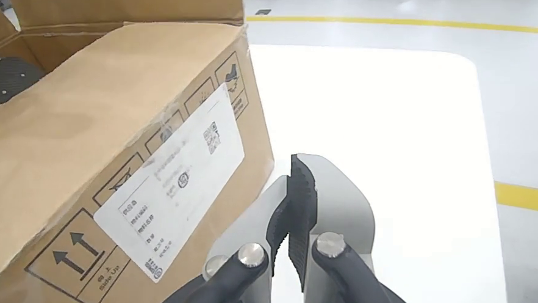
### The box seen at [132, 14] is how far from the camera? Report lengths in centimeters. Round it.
26 centimeters

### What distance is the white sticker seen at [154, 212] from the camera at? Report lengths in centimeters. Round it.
18 centimeters

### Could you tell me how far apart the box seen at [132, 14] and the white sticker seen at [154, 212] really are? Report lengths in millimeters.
200 millimeters

